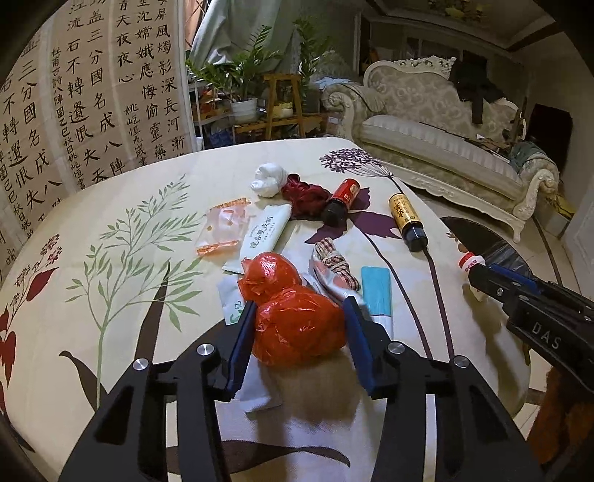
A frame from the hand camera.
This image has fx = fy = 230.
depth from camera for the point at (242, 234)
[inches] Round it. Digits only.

8

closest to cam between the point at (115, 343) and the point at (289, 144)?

point at (115, 343)

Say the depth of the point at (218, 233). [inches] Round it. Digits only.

8

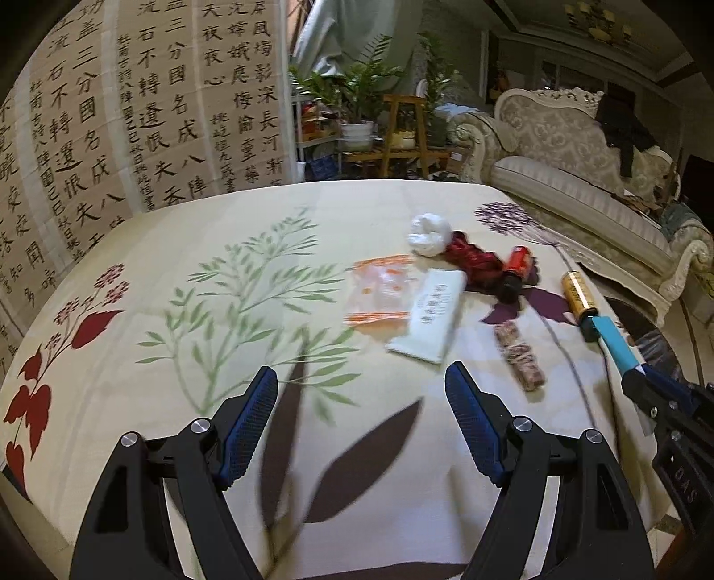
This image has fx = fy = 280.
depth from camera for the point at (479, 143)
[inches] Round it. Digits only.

51

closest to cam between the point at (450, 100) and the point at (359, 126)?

point at (359, 126)

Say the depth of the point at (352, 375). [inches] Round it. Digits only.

6

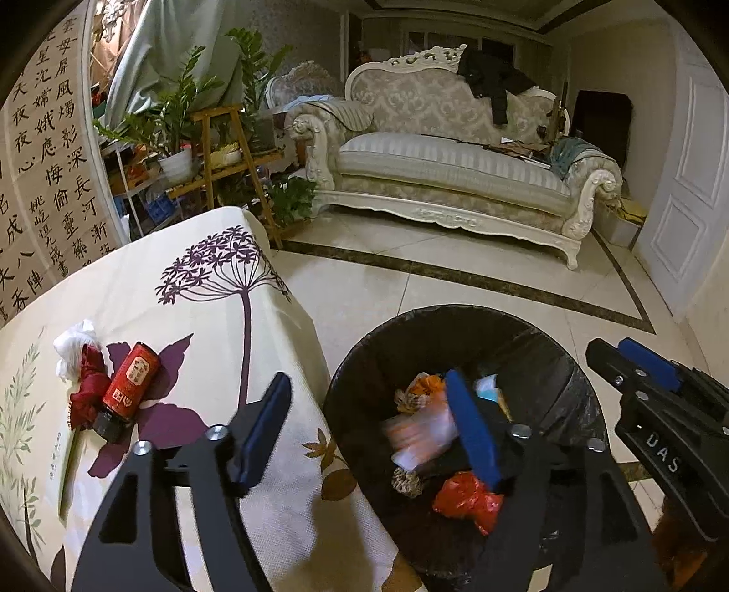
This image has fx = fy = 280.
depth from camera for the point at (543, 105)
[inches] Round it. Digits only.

50

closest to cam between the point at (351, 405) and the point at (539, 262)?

point at (351, 405)

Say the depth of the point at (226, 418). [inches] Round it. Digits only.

5

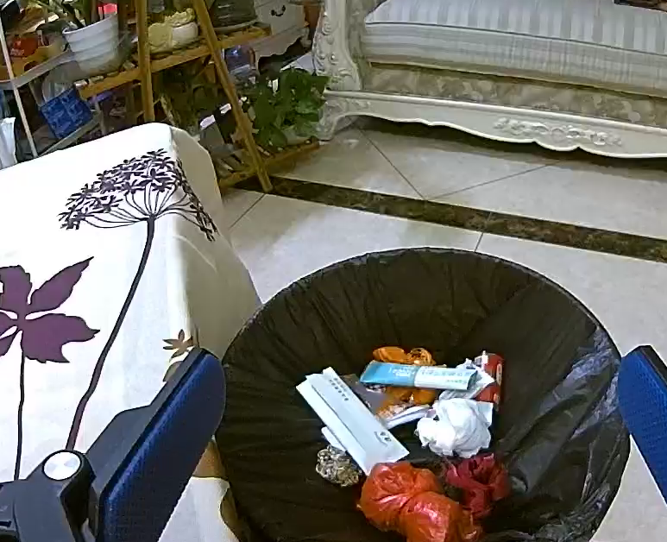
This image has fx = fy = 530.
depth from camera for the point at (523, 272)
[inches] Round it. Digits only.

16

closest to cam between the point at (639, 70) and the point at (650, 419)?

point at (650, 419)

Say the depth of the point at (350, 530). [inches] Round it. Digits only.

12

